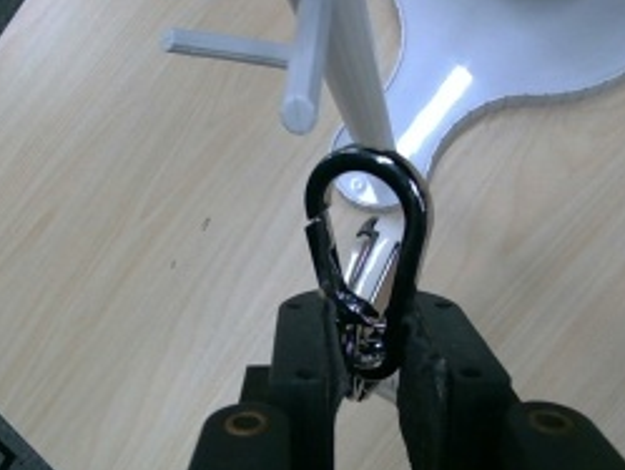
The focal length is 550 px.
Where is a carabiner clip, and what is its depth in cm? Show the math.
Location: (370, 327)
Endpoints: (368, 149), (368, 378)
Apparent span = 378 - 149 = 229 px
True span ≈ 4.4 cm
Distance from the camera = focal length * true span / apparent span = 550 * 4.4 / 229 = 10.6 cm
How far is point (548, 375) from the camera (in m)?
0.300
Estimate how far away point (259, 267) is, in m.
0.333
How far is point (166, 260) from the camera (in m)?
0.344
